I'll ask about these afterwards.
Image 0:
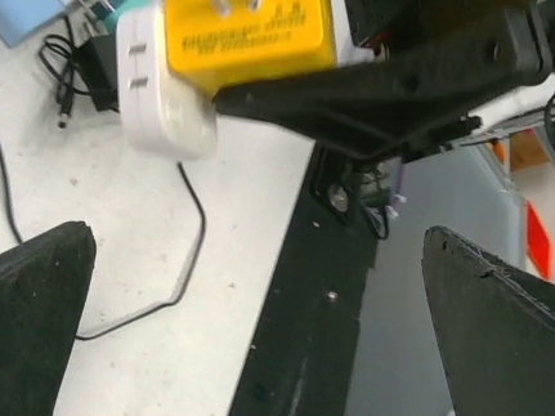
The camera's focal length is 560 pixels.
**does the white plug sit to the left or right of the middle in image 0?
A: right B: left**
B: left

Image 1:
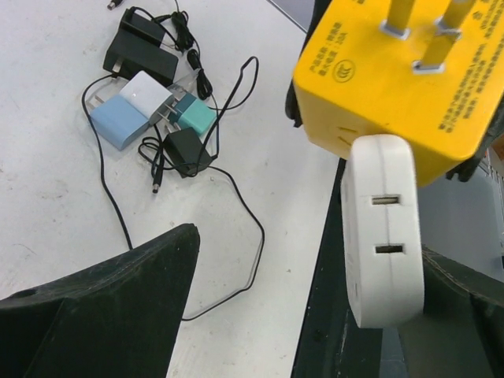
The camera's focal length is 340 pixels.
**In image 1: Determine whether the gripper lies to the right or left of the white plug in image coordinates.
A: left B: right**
A: left

